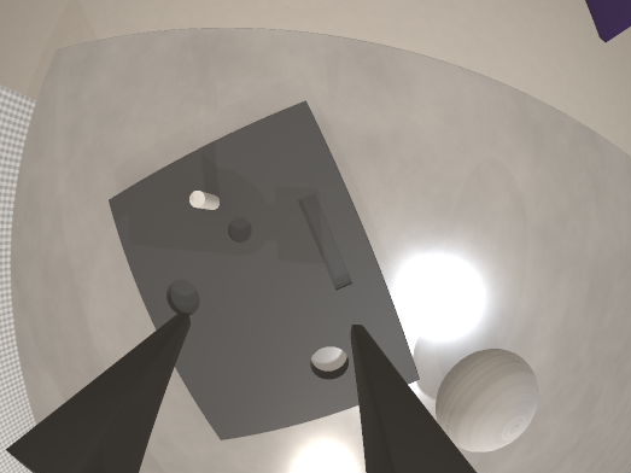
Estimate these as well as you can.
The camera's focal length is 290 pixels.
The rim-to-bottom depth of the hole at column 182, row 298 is 0.6 cm.
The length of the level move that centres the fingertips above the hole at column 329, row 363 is 4.6 cm.
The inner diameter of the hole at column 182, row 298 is 2.1 cm.
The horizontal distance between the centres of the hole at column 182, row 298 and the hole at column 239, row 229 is 5.2 cm.
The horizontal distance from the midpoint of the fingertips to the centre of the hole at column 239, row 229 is 4.2 cm.
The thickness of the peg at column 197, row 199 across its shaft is 0.8 cm.
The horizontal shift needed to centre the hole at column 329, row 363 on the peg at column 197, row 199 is 10.9 cm.
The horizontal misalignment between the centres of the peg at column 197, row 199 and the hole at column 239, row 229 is 2.1 cm.
